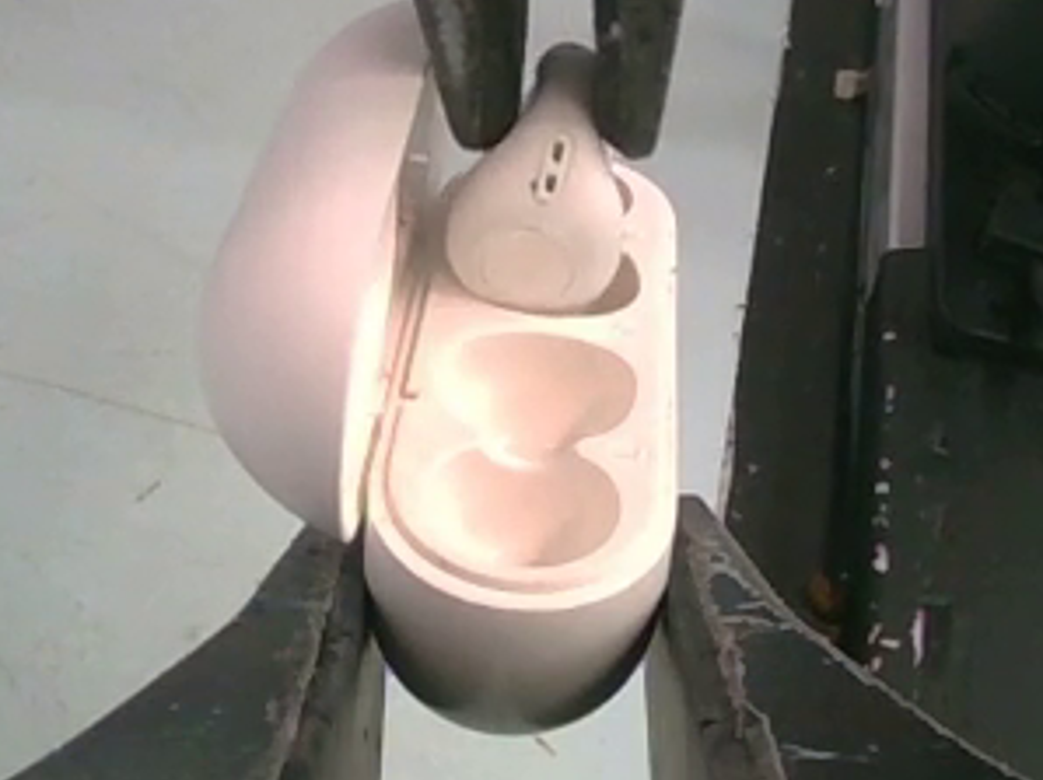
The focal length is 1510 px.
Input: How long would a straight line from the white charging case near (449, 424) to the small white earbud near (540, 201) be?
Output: Roughly 2.3 centimetres.
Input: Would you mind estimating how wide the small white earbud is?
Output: Roughly 1.4 centimetres.
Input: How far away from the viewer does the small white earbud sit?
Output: Roughly 13.1 centimetres.
